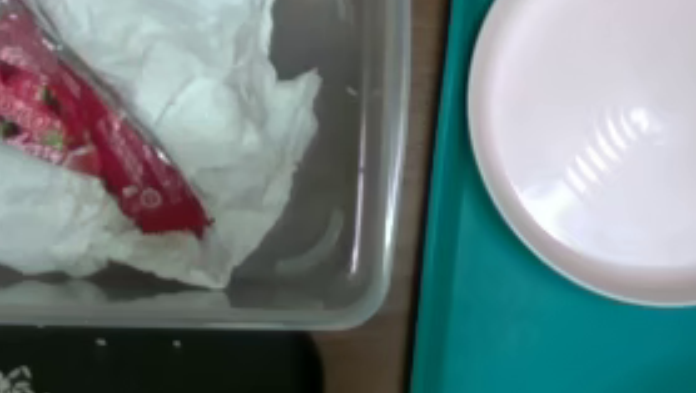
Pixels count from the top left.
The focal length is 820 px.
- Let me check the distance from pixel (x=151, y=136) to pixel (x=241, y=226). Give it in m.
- 0.055 m
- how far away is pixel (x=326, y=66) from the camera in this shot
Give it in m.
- 0.392 m
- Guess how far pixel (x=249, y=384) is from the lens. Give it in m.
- 0.384 m
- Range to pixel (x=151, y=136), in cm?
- 35.8 cm
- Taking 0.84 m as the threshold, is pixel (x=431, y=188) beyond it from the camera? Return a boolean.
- False
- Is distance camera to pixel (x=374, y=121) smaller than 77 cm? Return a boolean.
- True
